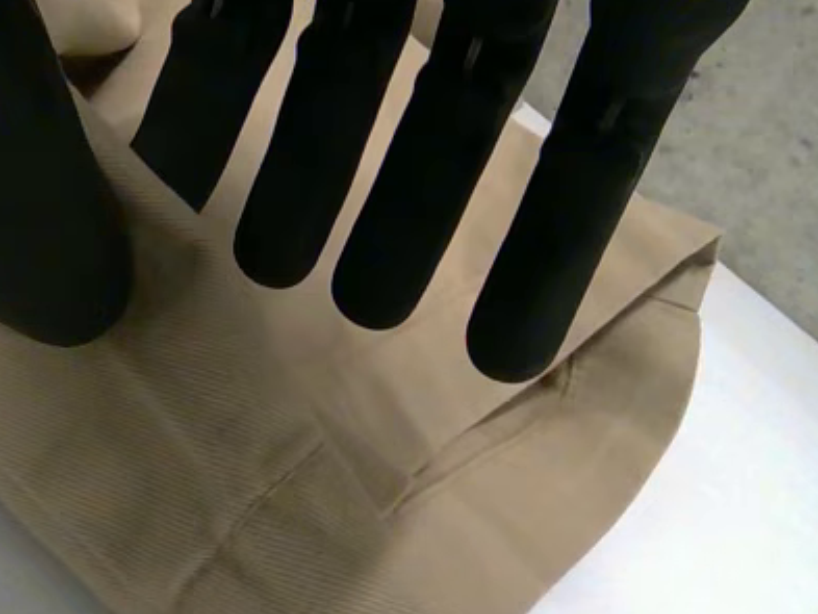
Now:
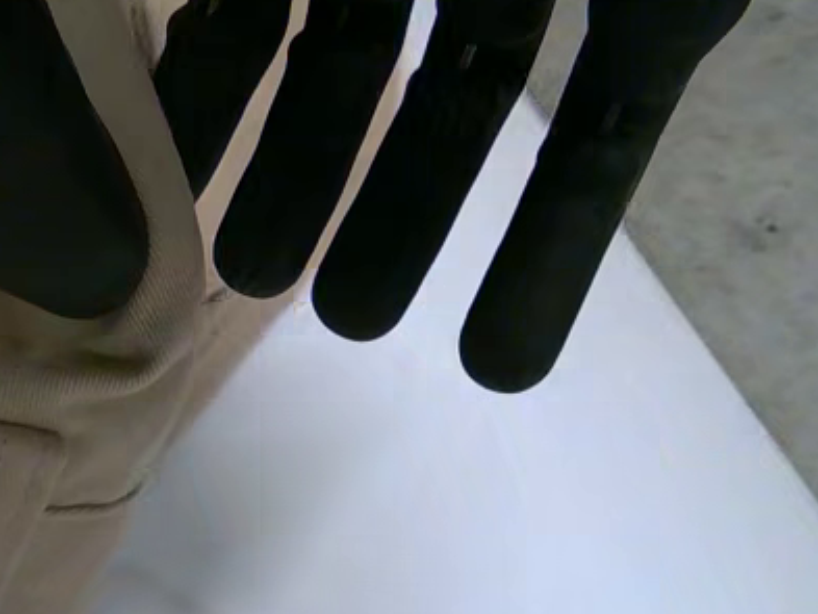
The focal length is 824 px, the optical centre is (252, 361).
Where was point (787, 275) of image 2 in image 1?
[720, 116]
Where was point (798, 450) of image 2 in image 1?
[777, 291]
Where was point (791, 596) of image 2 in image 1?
out of view
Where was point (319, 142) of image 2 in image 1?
moved
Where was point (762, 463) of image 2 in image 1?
[752, 303]
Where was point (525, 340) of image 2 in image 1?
on the gripper
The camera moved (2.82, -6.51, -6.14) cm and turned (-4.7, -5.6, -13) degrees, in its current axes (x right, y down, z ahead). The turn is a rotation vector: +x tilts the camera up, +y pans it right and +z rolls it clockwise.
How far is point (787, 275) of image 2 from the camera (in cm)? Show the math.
Same point in image 1: (720, 116)
Lens distortion: small
Without the rotation = (720, 116) rotated by (4.7, 5.6, 13) degrees = (902, 155)
Disparity in y = 155 - 275 = -120 px
Pixels from centre = 155 - 361 = -206 px
Depth = (focal length * move down - pixels from centre * move ahead) / disparity = (824 * (-6.51) - (-206) * (-6.14)) / (-120) = (-5364.24 - 1264.84) / (-120) = -6629.08 / (-120) = 55.2 cm
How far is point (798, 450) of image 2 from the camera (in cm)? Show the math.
Same point in image 1: (777, 291)
Lens distortion: small
Without the rotation = (777, 291) rotated by (4.7, 5.6, 13) degrees = (911, 355)
Disparity in x = 911 - 798 = 113 px
Pixels from centre = 911 - 252 = 659 px
Depth = (focal length * move right - pixels from centre * move ahead) / disparity = (824 * 2.82 - 659 * (-6.14)) / 113 = (2323.68 - (-4046.26)) / 113 = 6369.94 / 113 = 56.4 cm
